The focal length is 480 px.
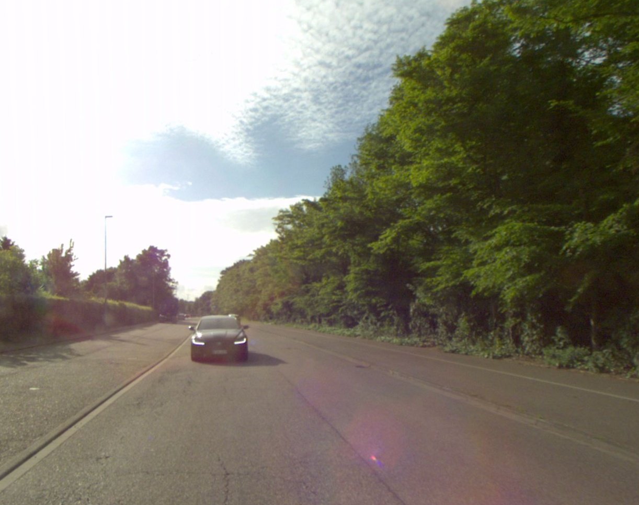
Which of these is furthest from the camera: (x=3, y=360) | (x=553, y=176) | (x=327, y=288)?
(x=327, y=288)

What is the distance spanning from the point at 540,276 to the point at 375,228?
11.8 m

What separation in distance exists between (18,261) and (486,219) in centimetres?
1931

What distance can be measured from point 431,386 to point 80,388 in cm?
761

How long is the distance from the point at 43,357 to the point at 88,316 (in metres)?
16.9

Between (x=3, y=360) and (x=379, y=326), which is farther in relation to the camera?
(x=379, y=326)

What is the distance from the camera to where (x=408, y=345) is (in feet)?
66.5

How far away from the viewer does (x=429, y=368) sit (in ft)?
43.0

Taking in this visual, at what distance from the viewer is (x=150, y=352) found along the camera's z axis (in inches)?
712

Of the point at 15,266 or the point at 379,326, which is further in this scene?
the point at 379,326

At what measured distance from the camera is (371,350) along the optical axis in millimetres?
18416

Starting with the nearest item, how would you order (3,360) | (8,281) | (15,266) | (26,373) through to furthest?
(26,373), (3,360), (15,266), (8,281)

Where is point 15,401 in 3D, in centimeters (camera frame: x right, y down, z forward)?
(-543, 262, 738)

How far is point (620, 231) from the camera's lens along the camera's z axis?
490 inches

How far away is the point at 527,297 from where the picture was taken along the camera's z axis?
15.7m

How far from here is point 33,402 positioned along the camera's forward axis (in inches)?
292

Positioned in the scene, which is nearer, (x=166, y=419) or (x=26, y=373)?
(x=166, y=419)

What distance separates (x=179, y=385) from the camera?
33.6 ft

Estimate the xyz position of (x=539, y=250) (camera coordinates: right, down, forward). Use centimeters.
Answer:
(535, 7, 1350)

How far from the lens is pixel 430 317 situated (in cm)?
2431

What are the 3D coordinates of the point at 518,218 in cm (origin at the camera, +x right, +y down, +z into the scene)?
(495, -75, 1390)

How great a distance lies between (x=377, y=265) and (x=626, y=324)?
733 inches

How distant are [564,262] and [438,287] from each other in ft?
31.1
